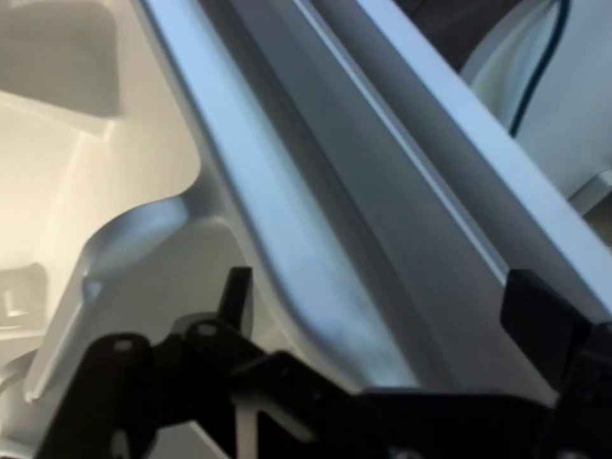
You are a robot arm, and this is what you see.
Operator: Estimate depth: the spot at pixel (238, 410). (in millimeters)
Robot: 96 mm
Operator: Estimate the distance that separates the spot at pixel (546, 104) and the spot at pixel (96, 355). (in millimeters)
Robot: 499 mm
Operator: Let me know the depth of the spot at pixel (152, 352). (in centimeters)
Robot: 10.8 cm
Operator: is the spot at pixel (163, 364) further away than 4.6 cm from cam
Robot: yes
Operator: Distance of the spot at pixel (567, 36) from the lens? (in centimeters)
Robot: 41.4 cm
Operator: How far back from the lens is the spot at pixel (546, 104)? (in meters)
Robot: 0.480 m
